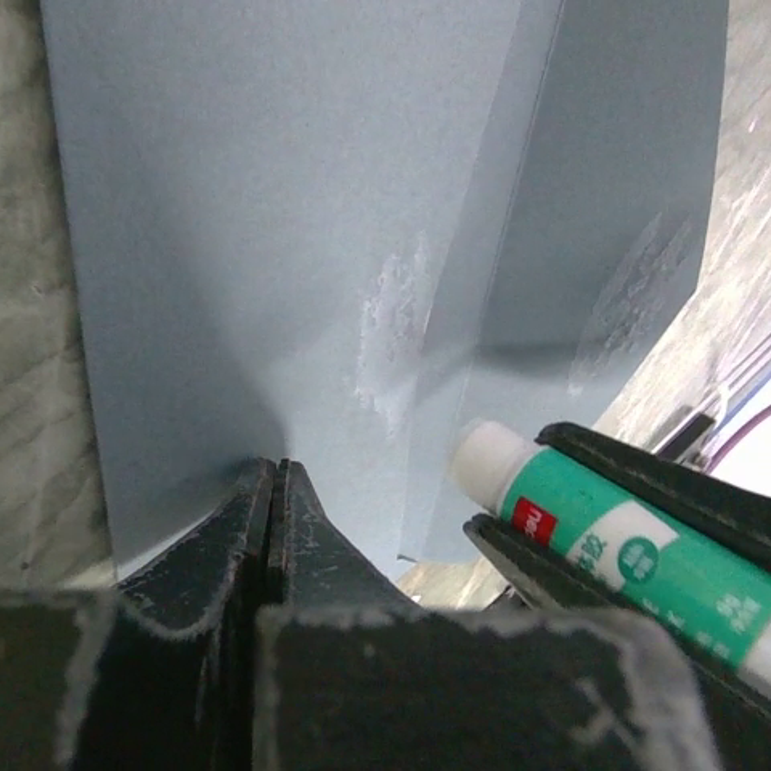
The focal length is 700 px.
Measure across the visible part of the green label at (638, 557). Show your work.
Real size ≈ 1.6 cm
Endpoints: (619, 591), (664, 514)
Size in pixels = √((664 - 619)² + (591 - 514)²) = 89 px
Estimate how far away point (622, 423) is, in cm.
33.9
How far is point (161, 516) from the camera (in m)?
0.136
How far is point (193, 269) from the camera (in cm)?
11.1
